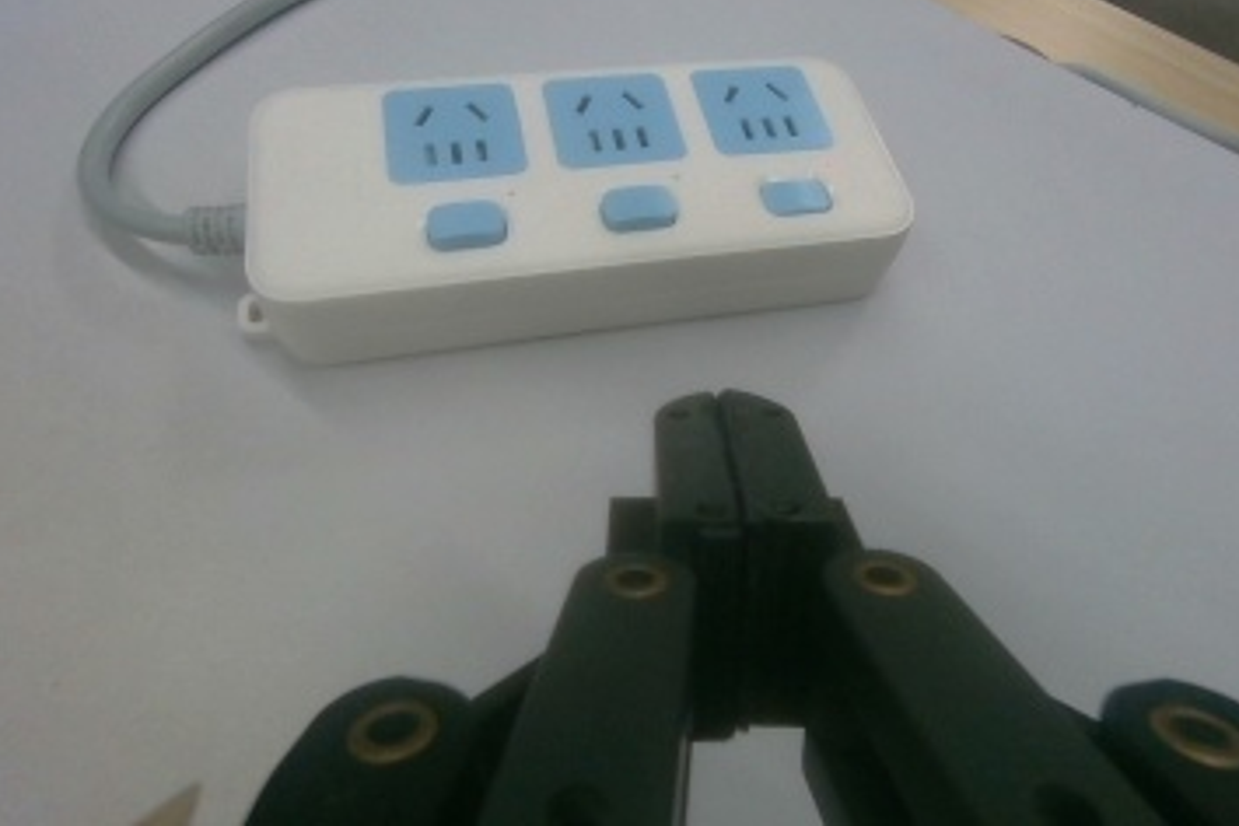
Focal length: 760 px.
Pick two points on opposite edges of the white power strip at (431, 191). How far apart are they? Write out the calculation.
True size ≈ 22.6 cm
Opposite edges: (89, 140), (889, 260)
Size in pixels = √((889 - 89)² + (260 - 140)²) = 809 px
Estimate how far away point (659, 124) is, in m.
0.205
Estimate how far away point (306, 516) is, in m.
0.175
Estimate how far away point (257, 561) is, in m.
0.169
